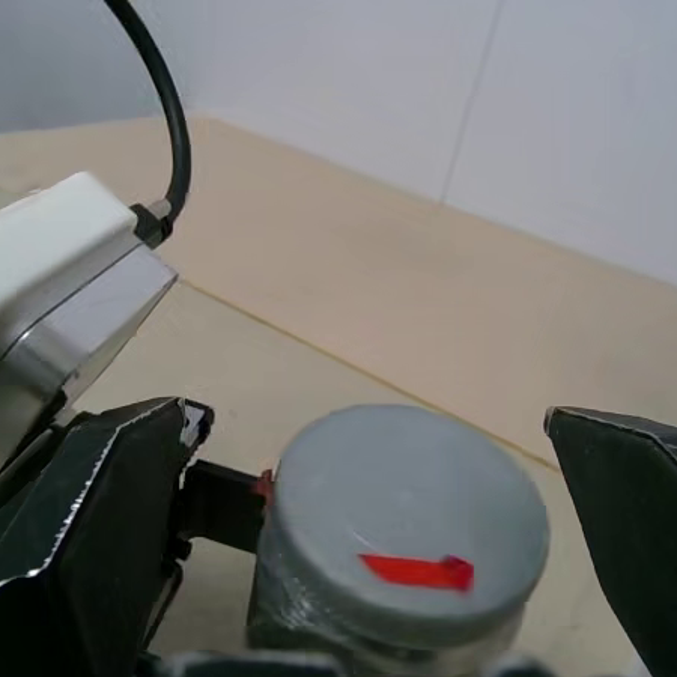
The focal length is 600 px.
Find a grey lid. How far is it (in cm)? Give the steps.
Pixel: (405, 504)
Opposite edges: (275, 483), (541, 571)
Span in pixels = √((541 − 275)² + (571 − 483)²) = 280 px
Real span ≈ 5.0 cm
Distance = focal length × real span / span in pixels = 600 × 5.0 / 280 = 10.7 cm
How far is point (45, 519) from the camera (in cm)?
6.2
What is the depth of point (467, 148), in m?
0.671
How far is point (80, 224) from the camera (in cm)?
10.4
